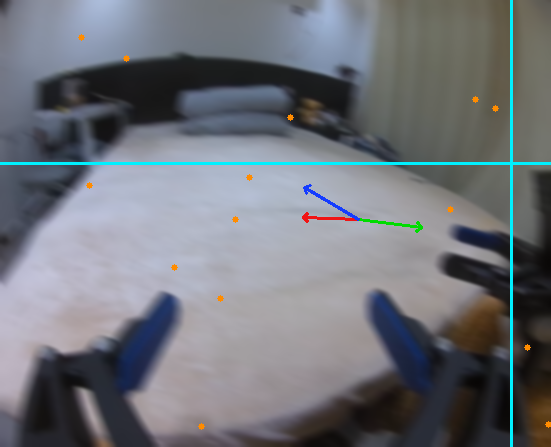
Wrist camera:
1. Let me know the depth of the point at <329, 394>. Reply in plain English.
Estimated at 18.5 centimeters.
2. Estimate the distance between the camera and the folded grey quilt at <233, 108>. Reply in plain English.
Maybe 129.3 centimeters.
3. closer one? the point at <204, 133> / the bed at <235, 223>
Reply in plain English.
The bed at <235, 223> is in front.
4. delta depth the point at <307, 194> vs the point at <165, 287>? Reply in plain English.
It's 30.3 centimeters farther away.
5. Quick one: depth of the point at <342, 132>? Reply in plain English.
198.5 centimeters, roughly.
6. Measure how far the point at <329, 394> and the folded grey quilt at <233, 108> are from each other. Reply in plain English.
Looks like 143.6 centimeters.
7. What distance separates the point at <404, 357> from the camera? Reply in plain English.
Maybe 7.0 centimeters.
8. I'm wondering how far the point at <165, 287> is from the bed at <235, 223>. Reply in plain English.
About 18.2 centimeters apart.
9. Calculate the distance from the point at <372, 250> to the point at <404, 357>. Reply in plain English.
Approximately 34.2 centimeters.
